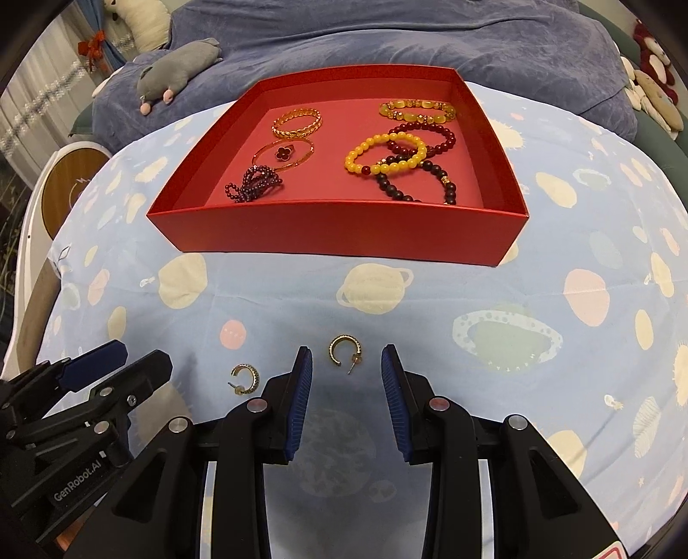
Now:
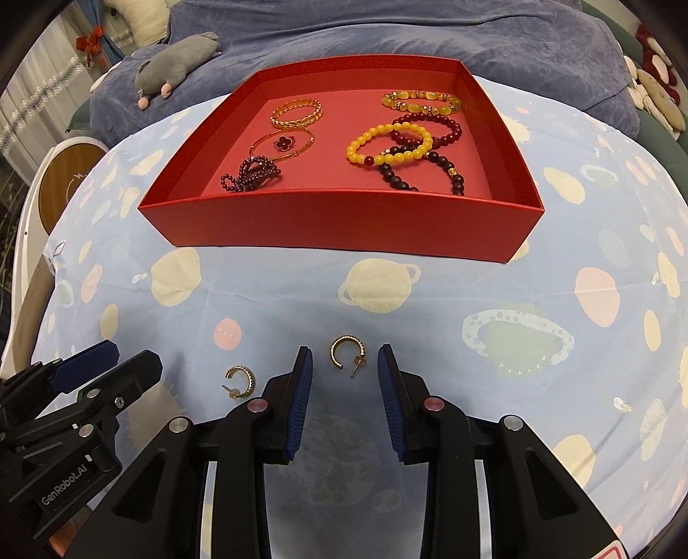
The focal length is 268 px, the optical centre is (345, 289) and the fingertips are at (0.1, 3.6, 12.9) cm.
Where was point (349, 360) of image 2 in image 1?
[347, 358]
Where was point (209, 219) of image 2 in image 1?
[214, 226]
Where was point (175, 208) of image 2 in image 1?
[181, 216]
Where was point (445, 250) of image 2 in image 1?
[437, 255]
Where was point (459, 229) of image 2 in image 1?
[449, 236]
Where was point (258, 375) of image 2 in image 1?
[261, 372]
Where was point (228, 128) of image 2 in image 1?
[231, 137]
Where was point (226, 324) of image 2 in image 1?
[231, 325]
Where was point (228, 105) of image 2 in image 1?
[231, 114]
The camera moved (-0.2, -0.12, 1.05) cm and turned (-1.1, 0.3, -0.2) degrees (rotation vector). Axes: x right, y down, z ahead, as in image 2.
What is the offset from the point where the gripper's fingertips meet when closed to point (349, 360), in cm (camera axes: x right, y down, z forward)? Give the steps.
Match in image 1: (347, 358)
Lens distortion: small
Without the rotation = (347, 358) rotated by (1.1, -0.3, 0.2) degrees = (345, 353)
Parallax in y = 353 - 360 = -7 px, too small to triangulate
Depth ≈ 13.0 cm
Right of the camera = (x - centre x) * depth / focal length = (349 - 345) * 13.0 / 268 = 0.2 cm
Down from the camera = (y - centre y) * depth / focal length = (360 - 289) * 13.0 / 268 = 3.4 cm
From the fingertips = (right, down, depth) - fingertips = (0.2, 3.4, 13.0) - (0.1, 3.6, 12.9) = (0.1, -0.2, 0.1) cm
Between the fingers? yes
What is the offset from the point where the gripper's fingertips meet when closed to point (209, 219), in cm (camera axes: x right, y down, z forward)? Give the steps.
Match in image 1: (214, 226)
Lens distortion: too large to triangulate
Depth ≈ 14.2 cm
Right of the camera ≈ -8.2 cm
Down from the camera ≈ -4.2 cm
From the fingertips = (right, down, depth) - fingertips = (-8.2, -4.2, 14.2) - (0.1, 3.6, 12.9) = (-8.3, -7.8, 1.3) cm
Between the fingers? no
